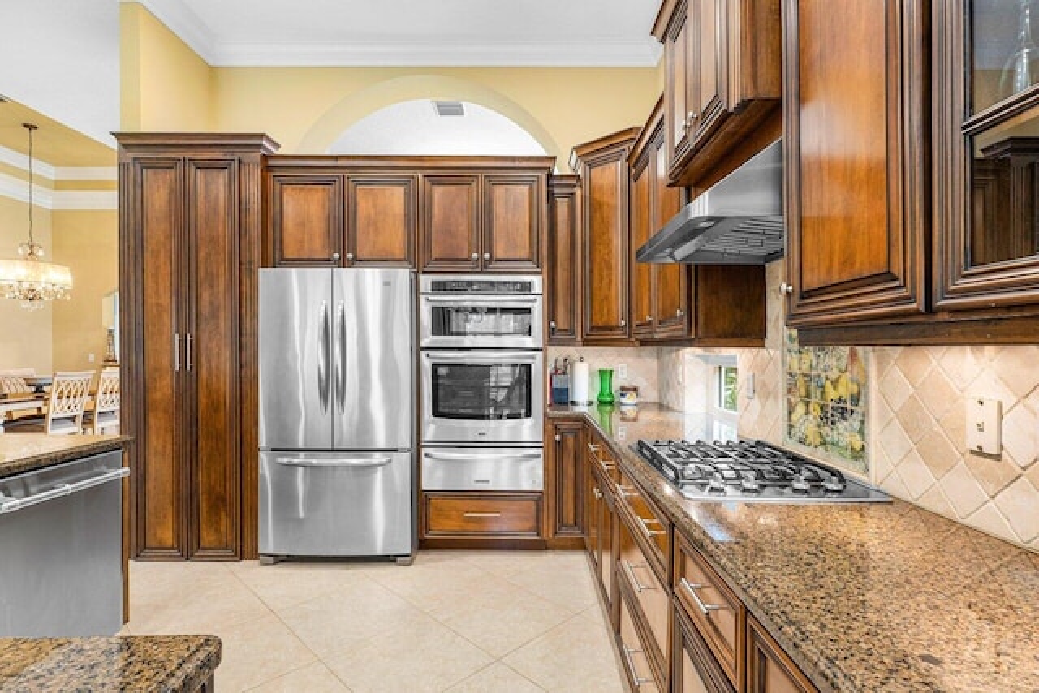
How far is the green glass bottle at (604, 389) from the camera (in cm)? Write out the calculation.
Opposite edges: (606, 368), (606, 405)
Real size ≈ 24.9 cm
Size in pixels = 405 - 368 = 37 px
Focal length ≈ 570 px
Distance from the camera = focal length · real size / size in pixels = 570 · 24.9 / 37 = 383.6 cm
